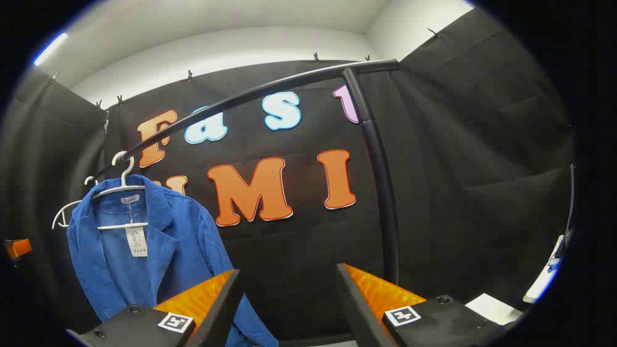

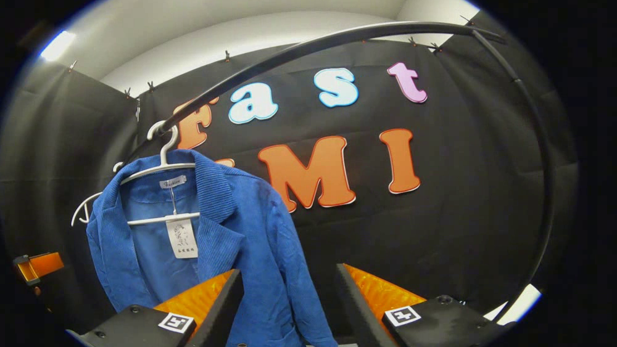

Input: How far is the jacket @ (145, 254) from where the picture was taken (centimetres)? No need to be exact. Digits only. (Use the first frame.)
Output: 30
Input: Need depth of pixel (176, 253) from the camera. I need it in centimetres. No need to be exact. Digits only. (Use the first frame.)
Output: 32
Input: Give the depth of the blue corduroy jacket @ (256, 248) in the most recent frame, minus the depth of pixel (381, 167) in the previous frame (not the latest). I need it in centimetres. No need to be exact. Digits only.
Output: 10
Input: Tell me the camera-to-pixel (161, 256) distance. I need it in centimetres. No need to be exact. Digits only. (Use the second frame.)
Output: 25
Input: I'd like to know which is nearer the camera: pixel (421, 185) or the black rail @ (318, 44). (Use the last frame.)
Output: black rail @ (318, 44)
